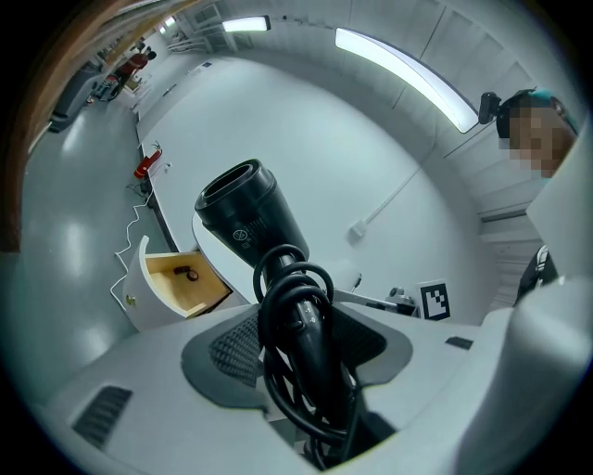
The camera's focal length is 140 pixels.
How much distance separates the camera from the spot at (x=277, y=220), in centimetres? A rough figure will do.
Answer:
about 10 cm
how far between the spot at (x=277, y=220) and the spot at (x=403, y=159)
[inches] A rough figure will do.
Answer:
about 54 in
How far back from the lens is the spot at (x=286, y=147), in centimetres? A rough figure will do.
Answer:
about 99 cm
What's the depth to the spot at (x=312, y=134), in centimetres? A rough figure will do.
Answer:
about 98 cm
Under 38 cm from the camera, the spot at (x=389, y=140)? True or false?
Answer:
false
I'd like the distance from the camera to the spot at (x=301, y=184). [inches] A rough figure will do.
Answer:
about 38 in
